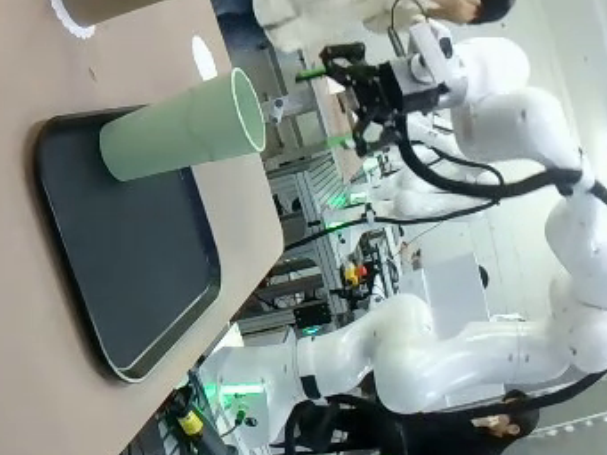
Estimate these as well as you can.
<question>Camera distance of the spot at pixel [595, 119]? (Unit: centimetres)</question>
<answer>455.9 cm.</answer>
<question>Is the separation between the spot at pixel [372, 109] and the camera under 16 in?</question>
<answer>No.</answer>
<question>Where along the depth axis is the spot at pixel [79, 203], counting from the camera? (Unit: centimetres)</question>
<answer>57.7 cm.</answer>
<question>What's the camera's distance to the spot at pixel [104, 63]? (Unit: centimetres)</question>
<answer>69.5 cm.</answer>
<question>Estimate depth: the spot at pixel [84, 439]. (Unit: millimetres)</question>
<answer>496 mm.</answer>
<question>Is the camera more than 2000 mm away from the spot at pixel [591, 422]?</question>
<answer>Yes.</answer>
